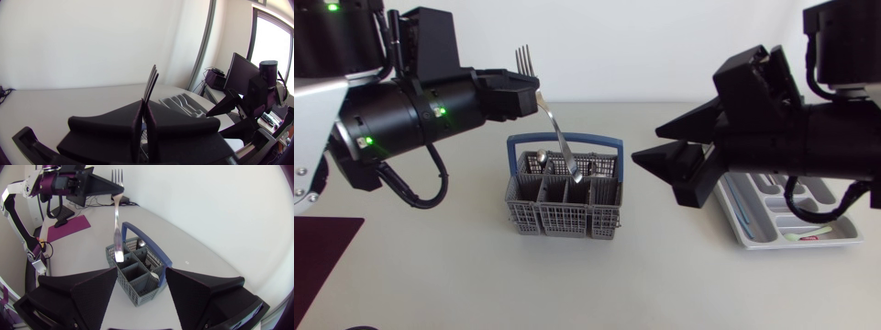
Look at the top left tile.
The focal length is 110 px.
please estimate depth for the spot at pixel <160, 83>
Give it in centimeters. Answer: about 101.0 cm
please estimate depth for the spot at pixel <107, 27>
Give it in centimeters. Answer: about 56.2 cm
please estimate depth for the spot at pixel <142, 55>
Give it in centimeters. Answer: about 81.3 cm
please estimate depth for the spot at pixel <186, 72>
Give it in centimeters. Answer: about 130.1 cm
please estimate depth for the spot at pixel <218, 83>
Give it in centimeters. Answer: about 119.9 cm
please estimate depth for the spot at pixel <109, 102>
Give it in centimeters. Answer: about 59.6 cm
